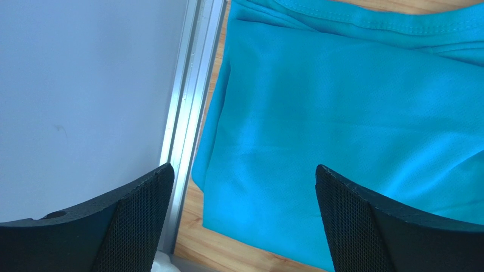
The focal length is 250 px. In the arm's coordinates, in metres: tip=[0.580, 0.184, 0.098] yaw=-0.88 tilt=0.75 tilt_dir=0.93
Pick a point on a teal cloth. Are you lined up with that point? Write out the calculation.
Teal cloth: pixel (348, 93)
Where the gripper would land if lowered vertically: (260, 149)
Offset right in the picture ≈ 0.068 m
Offset up in the picture ≈ 0.048 m
Picture right, in the arm's axes = (cos(yaw), sin(yaw)) = (cos(-0.88), sin(-0.88)) = (0.637, -0.771)
Picture up, in the arm's axes = (-sin(yaw), cos(yaw)) = (0.771, 0.637)
Move = offset right × picture right + offset up × picture up = 0.068 × (0.637, -0.771) + 0.048 × (0.771, 0.637) = (0.080, -0.022) m
Target = tip + move = (0.580, 0.184) + (0.080, -0.022) = (0.660, 0.162) m
Length of the move = √(0.080² + (-0.022)²) = 0.083 m
Lined up (within 0.02 m)? 0.083 ≥ 0.02, so no
